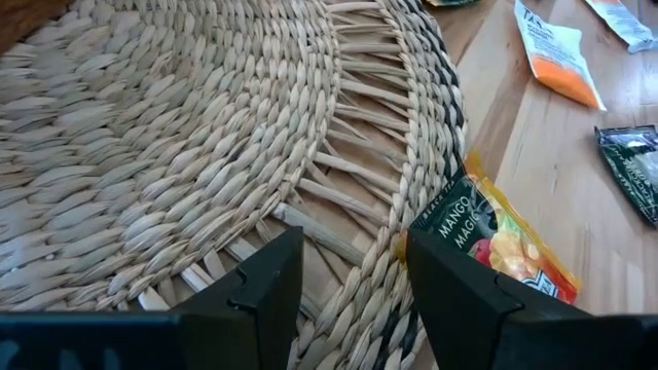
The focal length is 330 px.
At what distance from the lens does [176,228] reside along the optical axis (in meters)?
0.10

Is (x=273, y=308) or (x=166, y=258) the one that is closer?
(x=273, y=308)

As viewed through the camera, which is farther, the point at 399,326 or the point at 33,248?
the point at 399,326

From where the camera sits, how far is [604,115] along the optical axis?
0.22 meters

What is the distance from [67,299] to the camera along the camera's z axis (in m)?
0.08

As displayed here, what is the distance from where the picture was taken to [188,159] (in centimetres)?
10.9

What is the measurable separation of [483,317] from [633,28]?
1.216 feet

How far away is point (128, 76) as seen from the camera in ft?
0.38

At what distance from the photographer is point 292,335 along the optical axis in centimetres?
9.0

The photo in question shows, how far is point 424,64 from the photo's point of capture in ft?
0.56

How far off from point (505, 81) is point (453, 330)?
0.575 feet

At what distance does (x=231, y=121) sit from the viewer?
0.397 feet

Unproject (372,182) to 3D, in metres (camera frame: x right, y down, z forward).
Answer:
(0.016, -0.002, 0.130)

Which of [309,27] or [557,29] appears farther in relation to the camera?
[557,29]

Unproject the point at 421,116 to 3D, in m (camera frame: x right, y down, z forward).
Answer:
(0.042, -0.033, 0.156)

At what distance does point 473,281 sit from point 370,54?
0.421 ft

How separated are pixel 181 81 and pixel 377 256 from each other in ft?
0.31

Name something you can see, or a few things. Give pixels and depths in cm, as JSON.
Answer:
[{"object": "woven mat", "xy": [186, 154], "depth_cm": 11.0}, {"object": "mango sachet", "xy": [499, 242], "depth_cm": 13.7}]
